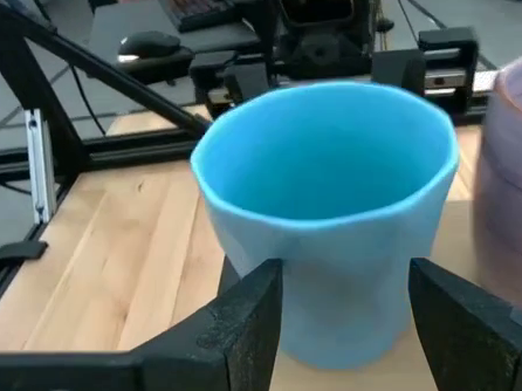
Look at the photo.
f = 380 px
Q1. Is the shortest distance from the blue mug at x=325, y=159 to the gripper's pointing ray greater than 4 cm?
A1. nope

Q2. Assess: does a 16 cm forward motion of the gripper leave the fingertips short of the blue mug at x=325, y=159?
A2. nope

